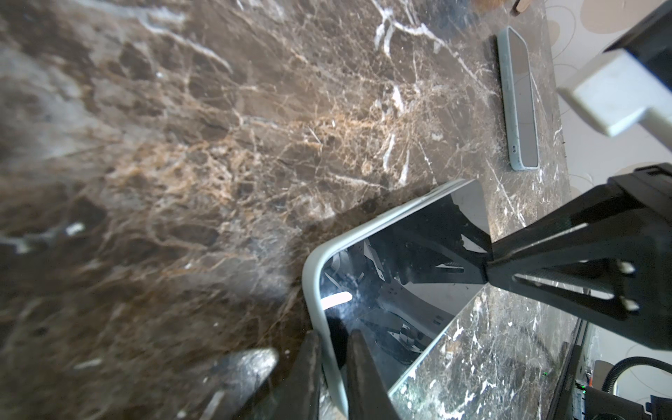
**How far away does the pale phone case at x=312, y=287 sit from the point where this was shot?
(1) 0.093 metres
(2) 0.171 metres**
(1) 0.093 metres

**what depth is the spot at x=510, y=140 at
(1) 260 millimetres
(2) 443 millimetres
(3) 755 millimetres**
(1) 260 millimetres

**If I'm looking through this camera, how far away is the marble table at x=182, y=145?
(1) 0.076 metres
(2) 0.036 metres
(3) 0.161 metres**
(1) 0.076 metres

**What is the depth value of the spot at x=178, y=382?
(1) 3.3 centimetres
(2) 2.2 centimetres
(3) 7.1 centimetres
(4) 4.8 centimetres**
(3) 7.1 centimetres

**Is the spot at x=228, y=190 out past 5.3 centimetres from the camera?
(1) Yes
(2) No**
(1) Yes

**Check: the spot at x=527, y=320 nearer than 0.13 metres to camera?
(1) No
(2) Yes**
(1) No

